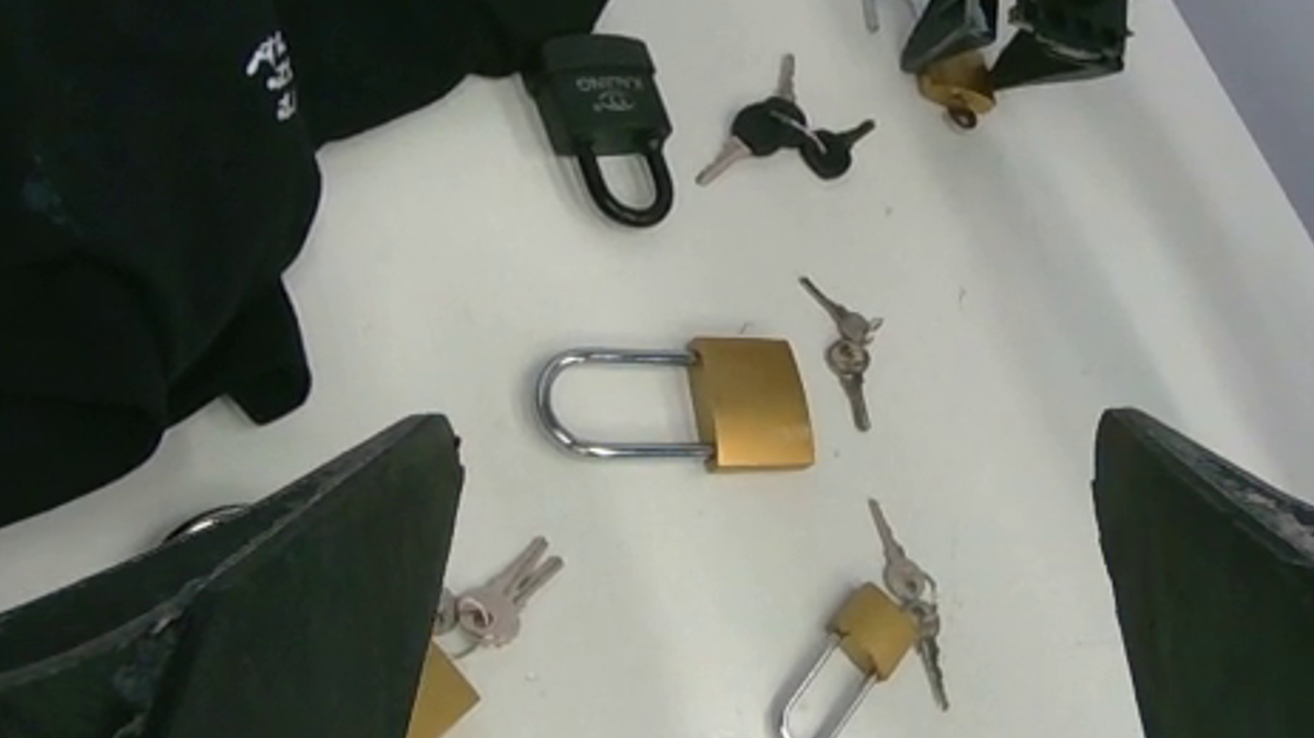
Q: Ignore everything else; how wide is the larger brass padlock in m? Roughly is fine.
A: 0.05 meters
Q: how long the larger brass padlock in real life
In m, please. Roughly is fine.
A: 0.11 meters
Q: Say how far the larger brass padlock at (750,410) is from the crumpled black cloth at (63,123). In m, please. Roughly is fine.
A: 0.26 meters
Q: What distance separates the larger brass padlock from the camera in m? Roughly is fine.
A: 0.45 meters
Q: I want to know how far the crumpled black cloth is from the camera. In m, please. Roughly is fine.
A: 0.27 meters
